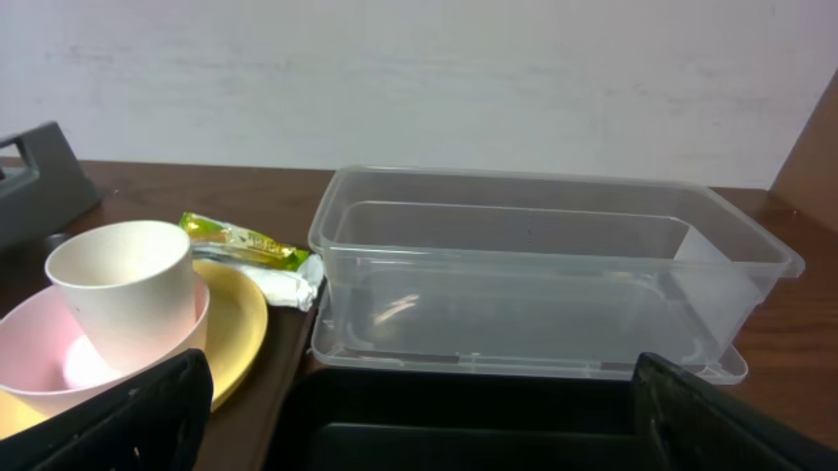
- If the image centre were the origin and the x-axis pointed right, would the pink bowl at pixel (39, 327)'s x value be positive or negative?
- Negative.
- If I pad the canvas so the yellow plate at pixel (237, 327) ends up centred, which side needs the extra padding, right or left?
- Left.
